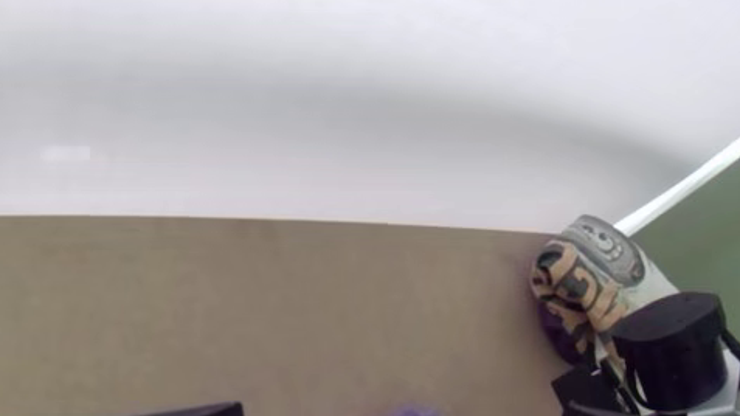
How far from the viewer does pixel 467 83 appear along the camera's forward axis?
508 mm

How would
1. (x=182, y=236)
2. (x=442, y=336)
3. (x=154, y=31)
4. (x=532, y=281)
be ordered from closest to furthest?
(x=154, y=31), (x=182, y=236), (x=442, y=336), (x=532, y=281)

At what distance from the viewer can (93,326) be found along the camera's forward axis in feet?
1.13

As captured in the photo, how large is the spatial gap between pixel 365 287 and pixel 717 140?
0.73m

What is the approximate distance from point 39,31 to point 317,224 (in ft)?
1.00

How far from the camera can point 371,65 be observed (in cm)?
45.0

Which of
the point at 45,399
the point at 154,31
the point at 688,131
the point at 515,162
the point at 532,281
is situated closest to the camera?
the point at 45,399

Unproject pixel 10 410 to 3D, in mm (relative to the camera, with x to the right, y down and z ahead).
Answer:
(-243, 123, 278)

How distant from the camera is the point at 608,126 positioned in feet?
2.17

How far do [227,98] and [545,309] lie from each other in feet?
1.33

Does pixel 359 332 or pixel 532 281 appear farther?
pixel 532 281

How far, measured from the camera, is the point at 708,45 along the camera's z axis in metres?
0.55

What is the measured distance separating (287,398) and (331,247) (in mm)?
155

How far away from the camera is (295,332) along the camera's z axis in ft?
1.40

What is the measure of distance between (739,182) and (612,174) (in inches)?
27.11

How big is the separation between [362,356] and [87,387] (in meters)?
0.23

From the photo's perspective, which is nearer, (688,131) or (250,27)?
(250,27)

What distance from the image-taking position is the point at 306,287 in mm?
457

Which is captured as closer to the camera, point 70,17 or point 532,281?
point 70,17

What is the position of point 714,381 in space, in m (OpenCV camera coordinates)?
(0.205, 0.097, 0.258)

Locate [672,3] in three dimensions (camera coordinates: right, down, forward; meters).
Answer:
(0.312, -0.228, 0.474)

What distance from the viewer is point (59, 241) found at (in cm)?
36.6

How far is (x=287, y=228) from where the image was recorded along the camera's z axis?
484mm
